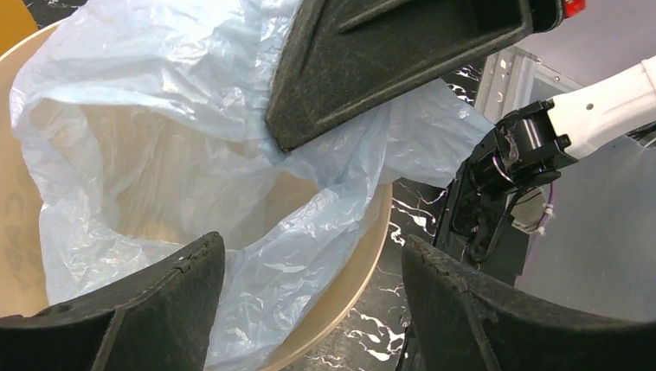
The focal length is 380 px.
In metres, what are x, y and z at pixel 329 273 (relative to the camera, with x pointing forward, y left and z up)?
(0.139, 0.000, -0.033)

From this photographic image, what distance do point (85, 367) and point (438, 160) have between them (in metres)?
0.126

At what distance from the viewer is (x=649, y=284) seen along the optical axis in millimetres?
552

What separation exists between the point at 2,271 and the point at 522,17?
265mm

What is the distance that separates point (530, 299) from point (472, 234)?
44.9 cm

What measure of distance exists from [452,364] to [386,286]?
14.59 inches

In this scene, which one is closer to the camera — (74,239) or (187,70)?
(187,70)

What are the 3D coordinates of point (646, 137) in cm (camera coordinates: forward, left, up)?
(67.3, -56.3, 8.6)

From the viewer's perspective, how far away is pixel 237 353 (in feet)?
0.469

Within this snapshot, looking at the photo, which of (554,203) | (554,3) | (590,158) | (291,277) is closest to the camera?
(554,3)

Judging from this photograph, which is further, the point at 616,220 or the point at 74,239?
the point at 616,220

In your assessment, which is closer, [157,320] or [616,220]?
[157,320]

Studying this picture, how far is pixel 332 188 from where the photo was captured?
0.129 metres

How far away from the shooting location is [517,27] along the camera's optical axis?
10.9cm

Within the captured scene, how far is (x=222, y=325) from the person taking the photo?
5.67 inches

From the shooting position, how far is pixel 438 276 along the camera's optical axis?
10.5 cm

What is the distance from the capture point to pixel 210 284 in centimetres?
12.7

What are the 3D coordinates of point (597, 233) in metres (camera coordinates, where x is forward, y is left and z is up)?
(0.564, -0.404, -0.073)

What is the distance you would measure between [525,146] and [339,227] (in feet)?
1.240

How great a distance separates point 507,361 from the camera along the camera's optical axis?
67mm

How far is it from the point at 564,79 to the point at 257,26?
74.0 centimetres

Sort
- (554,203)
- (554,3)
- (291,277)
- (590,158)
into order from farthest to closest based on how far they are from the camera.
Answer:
1. (590,158)
2. (554,203)
3. (291,277)
4. (554,3)

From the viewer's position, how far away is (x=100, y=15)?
0.369 ft
